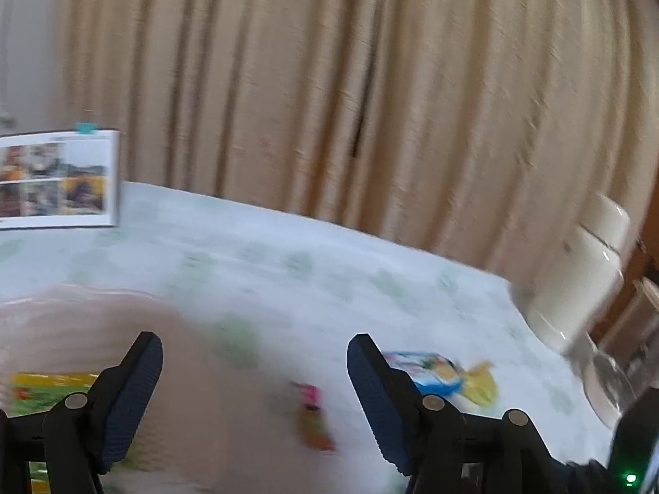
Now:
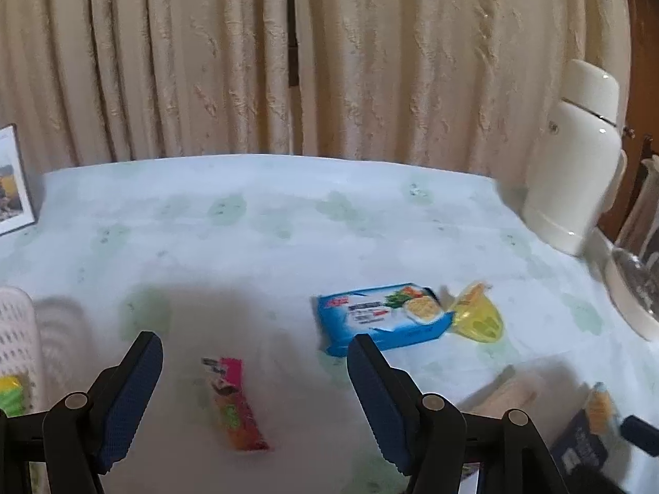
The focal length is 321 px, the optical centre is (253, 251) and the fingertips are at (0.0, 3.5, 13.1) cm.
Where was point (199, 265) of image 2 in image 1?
[281, 308]
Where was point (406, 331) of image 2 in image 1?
[431, 386]
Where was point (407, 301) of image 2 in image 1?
[434, 366]
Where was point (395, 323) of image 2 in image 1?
[425, 379]
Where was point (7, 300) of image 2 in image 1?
[144, 305]
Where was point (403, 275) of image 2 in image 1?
[433, 347]
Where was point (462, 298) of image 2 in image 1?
[472, 370]
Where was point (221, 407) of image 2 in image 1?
[304, 419]
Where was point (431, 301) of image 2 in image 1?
[450, 369]
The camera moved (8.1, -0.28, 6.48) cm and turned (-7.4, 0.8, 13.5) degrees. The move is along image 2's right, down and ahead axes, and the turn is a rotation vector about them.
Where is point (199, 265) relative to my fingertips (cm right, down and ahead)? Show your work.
Match in image 1: (281, 308)
Lens distortion: small
Corrected for the turn = (281, 308) rotated by (7.4, -0.8, -13.5) degrees = (284, 259)
Shift in x = 284 - 199 = 85 px
Pixels from centre = 284 - 253 = 31 px
Depth = (focal length × move right - pixels from centre × move ahead) / shift = (321 × 8.1 - 31 × 6.48) / 85 = (2600.1 - 200.88) / 85 = 2399.22 / 85 = 28.2 cm
Right of the camera = (x - centre x) × depth / focal length = (199 - 253) × 28.2 / 321 = -4.7 cm
Down from the camera = (y - centre y) × depth / focal length = (265 - 251) × 28.2 / 321 = 1.2 cm
From the fingertips = (right, down, depth) - fingertips = (-4.7, 1.2, 28.2) - (0.0, 3.5, 13.1) = (-4.7, -2.3, 15.1) cm
Would closing now pinch that exact spot? no
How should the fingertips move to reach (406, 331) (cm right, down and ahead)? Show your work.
Match in image 1: (431, 386)
Lens distortion: too large to triangulate
Depth by eye ≈ 19.2 cm
Right of the camera ≈ 10.3 cm
Down from the camera ≈ 5.4 cm
From the fingertips = (right, down, depth) - fingertips = (10.3, 5.4, 19.2) - (0.0, 3.5, 13.1) = (10.3, 1.9, 6.1) cm
Would closing now pinch that exact spot? no
